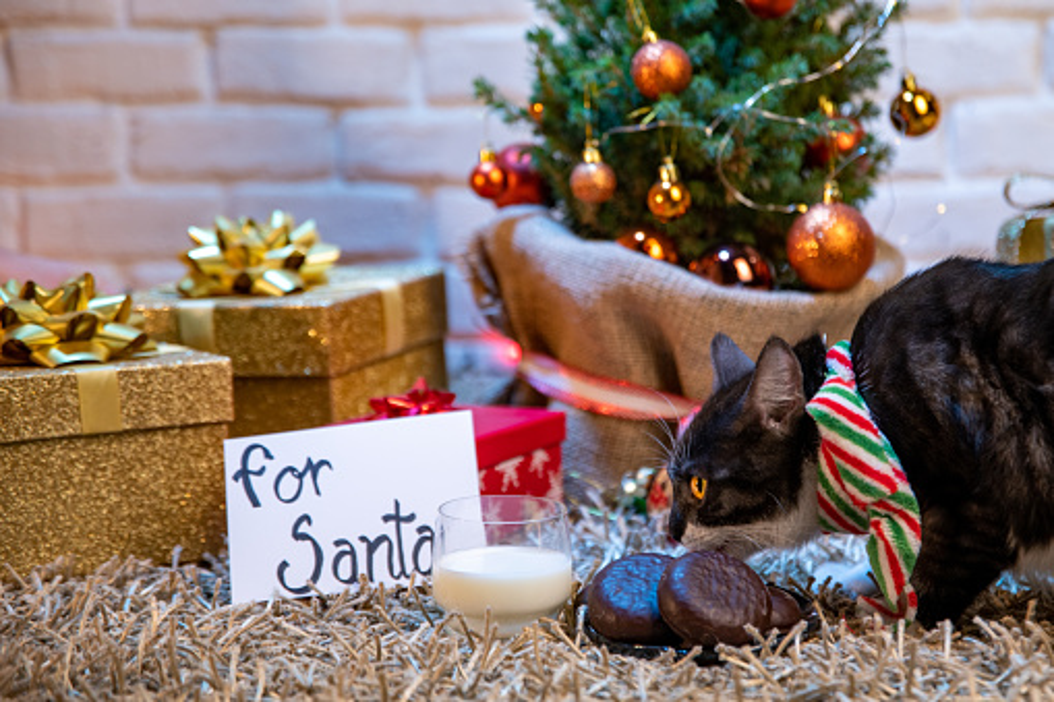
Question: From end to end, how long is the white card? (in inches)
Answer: 6.6 inches.

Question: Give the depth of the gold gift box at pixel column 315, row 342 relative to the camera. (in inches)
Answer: 48.3 inches.

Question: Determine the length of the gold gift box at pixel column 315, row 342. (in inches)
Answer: 8.5 inches.

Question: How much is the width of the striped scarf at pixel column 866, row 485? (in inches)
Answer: 2.1 inches.

